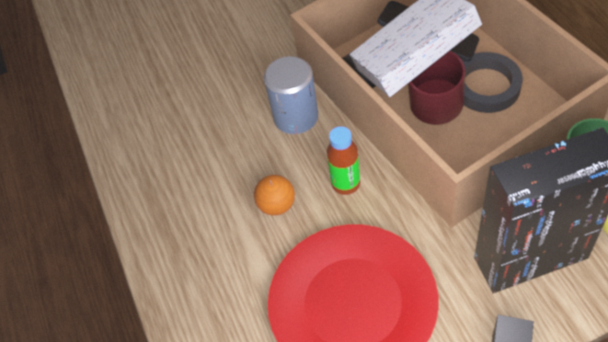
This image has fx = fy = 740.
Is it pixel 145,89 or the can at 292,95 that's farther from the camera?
Pixel 145,89 is the more distant one.
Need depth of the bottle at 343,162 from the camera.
The bottle at 343,162 sits about 1.040m away.
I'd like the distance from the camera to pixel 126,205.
Roughly 1.144m from the viewpoint.
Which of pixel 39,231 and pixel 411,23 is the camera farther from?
Pixel 39,231, it's more distant.
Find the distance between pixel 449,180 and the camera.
It's 0.977m away.
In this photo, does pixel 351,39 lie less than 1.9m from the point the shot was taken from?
yep
